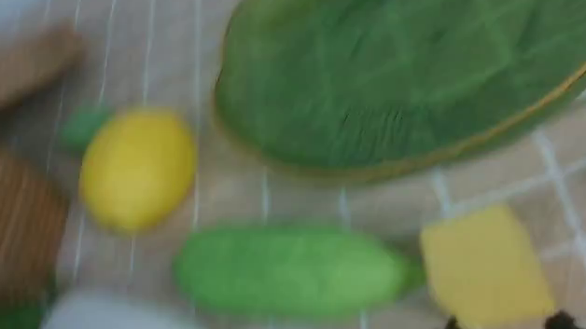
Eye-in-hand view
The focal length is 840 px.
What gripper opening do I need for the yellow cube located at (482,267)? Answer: Close to 4.3 centimetres.
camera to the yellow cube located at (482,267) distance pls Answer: That's 33.4 centimetres.
